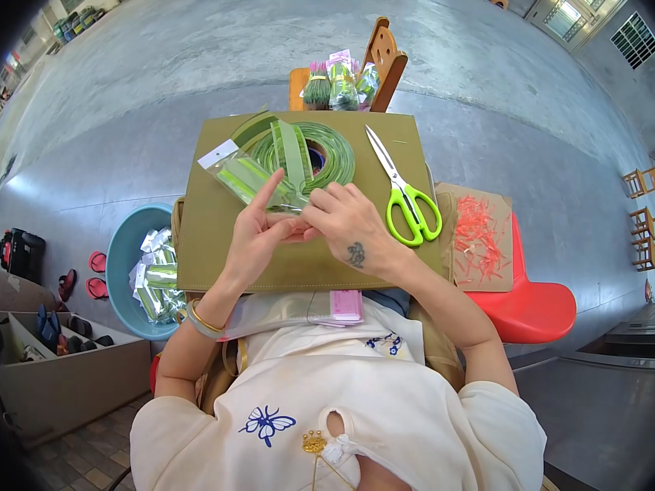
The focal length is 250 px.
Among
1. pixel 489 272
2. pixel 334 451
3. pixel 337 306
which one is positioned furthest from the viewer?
pixel 489 272

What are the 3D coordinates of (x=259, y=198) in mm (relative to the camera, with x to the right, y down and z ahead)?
(-77, -52, 273)

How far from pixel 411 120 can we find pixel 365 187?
19.5 cm

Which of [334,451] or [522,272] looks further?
[522,272]

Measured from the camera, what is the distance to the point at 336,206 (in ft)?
0.864

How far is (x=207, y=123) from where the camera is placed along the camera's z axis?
43.5 cm

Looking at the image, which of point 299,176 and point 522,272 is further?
point 522,272

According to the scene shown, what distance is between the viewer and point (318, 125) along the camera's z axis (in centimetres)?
38.9

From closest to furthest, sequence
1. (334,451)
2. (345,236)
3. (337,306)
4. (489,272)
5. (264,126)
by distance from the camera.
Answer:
(334,451)
(345,236)
(337,306)
(264,126)
(489,272)

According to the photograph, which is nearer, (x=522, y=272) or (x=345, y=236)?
(x=345, y=236)

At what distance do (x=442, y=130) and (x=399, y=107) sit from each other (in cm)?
23.9

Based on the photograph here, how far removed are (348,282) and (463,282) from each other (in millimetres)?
395

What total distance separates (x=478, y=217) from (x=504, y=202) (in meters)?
0.131

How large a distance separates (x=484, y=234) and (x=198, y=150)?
73.3 cm

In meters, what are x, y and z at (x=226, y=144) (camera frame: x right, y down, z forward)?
(-0.172, -0.169, 0.376)

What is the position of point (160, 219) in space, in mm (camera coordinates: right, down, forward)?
(-480, -75, 604)

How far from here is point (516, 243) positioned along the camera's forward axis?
60.4 centimetres

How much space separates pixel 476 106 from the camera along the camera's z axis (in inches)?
42.85

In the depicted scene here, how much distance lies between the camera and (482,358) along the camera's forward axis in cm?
25.3

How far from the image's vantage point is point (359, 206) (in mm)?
269

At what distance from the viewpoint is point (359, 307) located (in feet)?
1.137

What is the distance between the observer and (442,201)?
1.428 ft

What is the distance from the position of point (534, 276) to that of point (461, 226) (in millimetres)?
749
